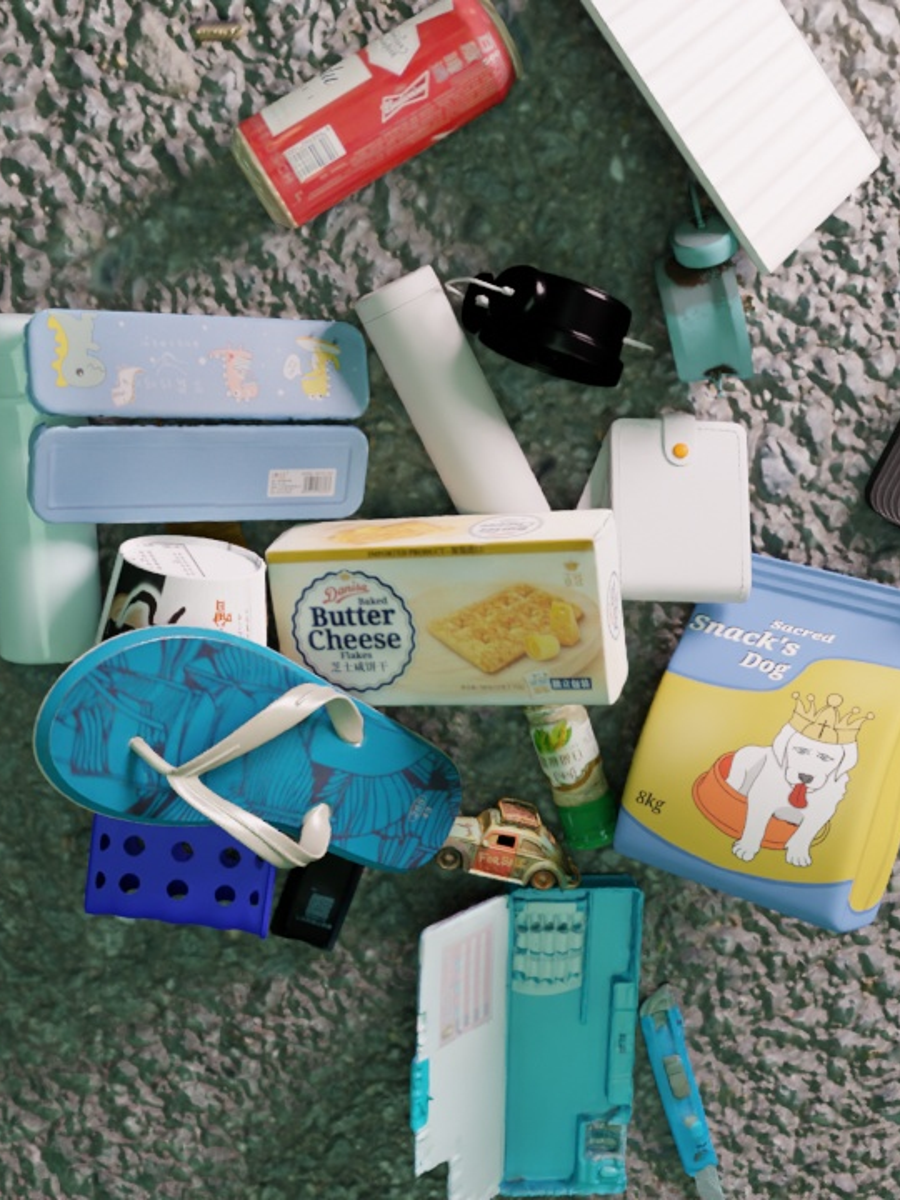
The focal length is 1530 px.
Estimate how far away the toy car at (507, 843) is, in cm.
100.4
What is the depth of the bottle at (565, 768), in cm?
99.9
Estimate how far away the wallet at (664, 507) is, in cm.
94.9
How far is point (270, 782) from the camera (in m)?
0.847
